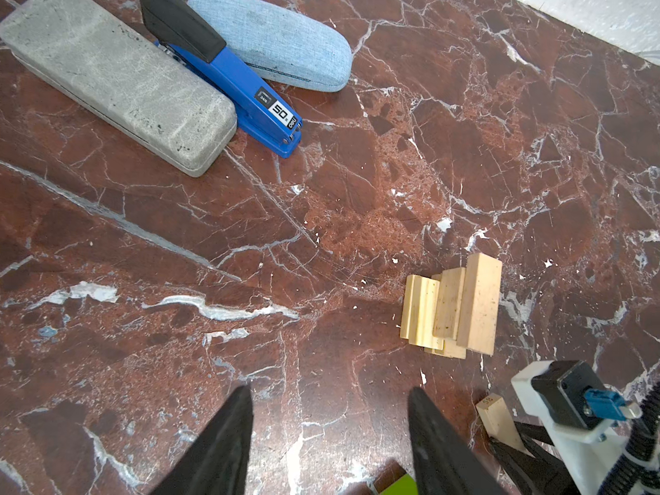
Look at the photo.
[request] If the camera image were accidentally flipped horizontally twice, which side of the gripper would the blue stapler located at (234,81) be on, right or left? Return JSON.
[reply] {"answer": "left"}
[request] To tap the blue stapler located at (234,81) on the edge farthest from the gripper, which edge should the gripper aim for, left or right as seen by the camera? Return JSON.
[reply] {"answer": "left"}
